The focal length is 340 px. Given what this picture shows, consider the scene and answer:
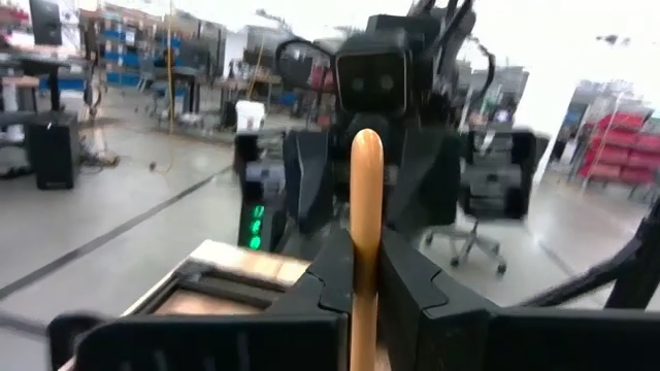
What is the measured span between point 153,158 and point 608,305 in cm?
440.7

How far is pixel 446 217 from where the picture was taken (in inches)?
7.73

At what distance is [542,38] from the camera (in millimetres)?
4559

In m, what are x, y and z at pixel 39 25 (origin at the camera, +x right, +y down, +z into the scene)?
(-2.883, -1.607, 3.263)

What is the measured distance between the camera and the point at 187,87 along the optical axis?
5010mm

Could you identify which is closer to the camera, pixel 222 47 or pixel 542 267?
pixel 542 267

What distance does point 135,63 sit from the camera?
484.9 cm

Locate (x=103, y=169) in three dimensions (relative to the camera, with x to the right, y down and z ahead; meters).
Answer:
(-2.376, -0.194, 3.442)

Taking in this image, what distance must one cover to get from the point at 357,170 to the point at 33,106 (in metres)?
4.333

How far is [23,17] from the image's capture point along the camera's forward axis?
334.3cm

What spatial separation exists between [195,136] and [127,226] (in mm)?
3059

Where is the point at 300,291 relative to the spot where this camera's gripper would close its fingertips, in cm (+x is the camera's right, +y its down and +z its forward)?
(-1.6, 0.1, -4.4)

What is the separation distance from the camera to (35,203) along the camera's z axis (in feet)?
8.469

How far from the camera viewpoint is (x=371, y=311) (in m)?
0.095

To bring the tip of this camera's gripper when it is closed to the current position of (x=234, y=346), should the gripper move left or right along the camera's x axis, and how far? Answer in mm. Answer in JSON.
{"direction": "left", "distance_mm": 21}

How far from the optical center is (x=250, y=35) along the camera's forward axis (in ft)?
15.710

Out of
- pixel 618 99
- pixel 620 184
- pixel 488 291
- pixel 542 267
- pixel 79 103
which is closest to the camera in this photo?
pixel 488 291

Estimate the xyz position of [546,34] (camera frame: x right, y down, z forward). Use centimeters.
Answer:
(294.2, -211.5, 454.3)

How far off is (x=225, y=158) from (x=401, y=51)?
4.629 meters

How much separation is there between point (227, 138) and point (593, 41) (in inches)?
214.97

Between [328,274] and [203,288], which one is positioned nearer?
[328,274]

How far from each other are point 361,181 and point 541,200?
5.468 meters

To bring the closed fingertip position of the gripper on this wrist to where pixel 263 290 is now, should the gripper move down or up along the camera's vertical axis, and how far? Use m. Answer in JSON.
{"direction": "down", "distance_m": 0.173}

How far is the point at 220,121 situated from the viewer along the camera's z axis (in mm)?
5193

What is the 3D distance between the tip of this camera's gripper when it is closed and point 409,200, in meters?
0.050

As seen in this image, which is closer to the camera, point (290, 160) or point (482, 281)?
point (290, 160)

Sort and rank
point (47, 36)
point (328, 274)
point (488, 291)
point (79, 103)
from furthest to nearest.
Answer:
1. point (79, 103)
2. point (47, 36)
3. point (488, 291)
4. point (328, 274)
